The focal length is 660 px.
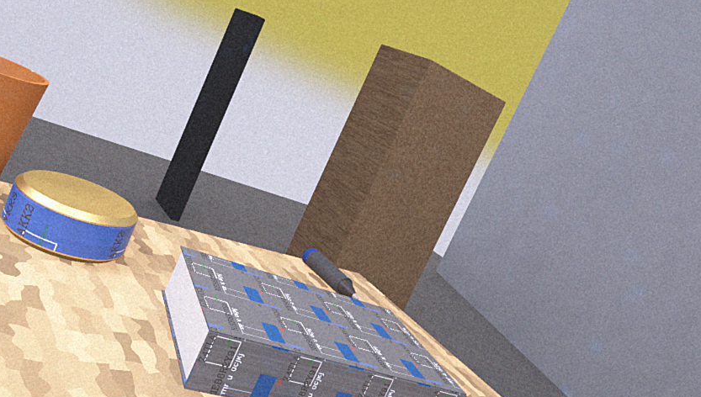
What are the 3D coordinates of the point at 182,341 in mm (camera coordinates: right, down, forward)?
(-99, 83, 384)

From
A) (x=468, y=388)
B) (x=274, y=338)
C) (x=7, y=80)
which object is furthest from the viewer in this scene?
(x=468, y=388)

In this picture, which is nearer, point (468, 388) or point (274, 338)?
point (274, 338)

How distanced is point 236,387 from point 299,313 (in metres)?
0.080

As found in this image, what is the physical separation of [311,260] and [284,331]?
280mm

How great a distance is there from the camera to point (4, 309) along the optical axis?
0.343m

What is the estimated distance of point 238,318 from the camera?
1.229 feet

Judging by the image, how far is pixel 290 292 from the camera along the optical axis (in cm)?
46.0

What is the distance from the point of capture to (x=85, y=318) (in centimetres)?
37.2

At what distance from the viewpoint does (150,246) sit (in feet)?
1.733

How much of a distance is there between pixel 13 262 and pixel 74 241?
4.1 centimetres

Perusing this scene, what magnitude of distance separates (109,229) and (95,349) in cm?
11.5

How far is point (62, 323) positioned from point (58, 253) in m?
0.086

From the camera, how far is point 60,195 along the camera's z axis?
1.441ft

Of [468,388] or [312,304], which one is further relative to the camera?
[468,388]

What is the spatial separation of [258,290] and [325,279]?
21.3cm

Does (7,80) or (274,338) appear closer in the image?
(274,338)

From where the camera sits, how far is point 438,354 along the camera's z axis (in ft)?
1.949

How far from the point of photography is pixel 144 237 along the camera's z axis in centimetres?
54.3

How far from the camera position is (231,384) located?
357 millimetres

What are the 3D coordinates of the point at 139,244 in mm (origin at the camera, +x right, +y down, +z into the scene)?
(-168, 37, 523)

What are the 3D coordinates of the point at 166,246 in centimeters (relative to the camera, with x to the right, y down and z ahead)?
(-15.4, 4.0, 54.7)

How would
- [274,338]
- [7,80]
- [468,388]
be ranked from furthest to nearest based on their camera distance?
1. [468,388]
2. [7,80]
3. [274,338]
